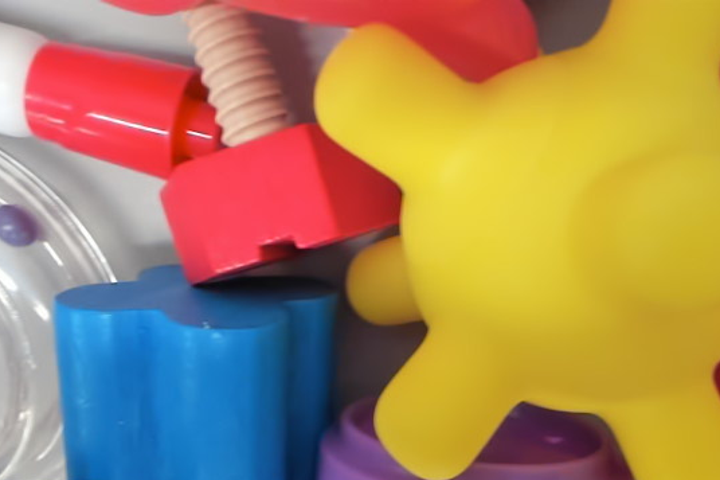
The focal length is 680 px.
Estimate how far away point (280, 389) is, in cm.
9.7
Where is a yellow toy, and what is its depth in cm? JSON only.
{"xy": [602, 225], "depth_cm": 7.0}
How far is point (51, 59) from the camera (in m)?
0.10
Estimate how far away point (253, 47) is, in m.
0.10
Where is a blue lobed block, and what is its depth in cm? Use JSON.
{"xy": [196, 389], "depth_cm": 9.1}
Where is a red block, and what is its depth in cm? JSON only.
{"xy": [265, 198], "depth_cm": 9.6}
